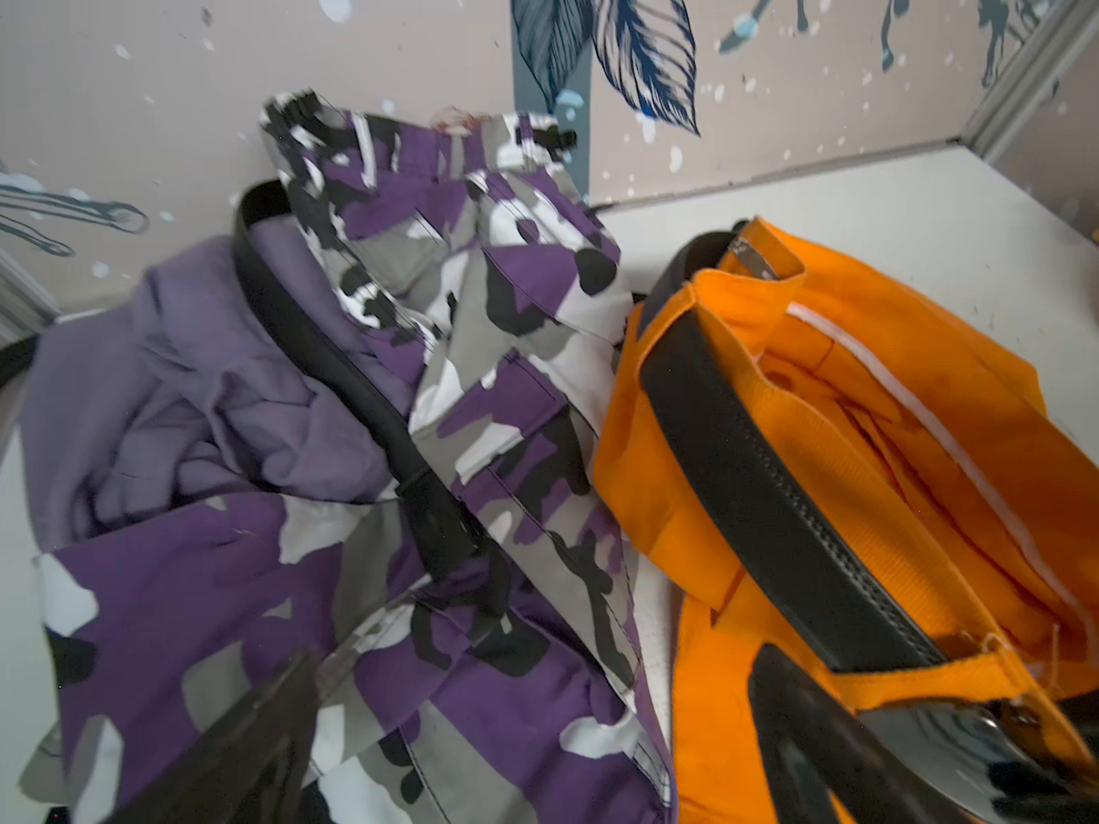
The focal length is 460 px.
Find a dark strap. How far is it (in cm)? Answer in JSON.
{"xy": [796, 556], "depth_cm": 15.5}
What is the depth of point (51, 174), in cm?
42.5
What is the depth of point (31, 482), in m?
0.352
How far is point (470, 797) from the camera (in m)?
0.266
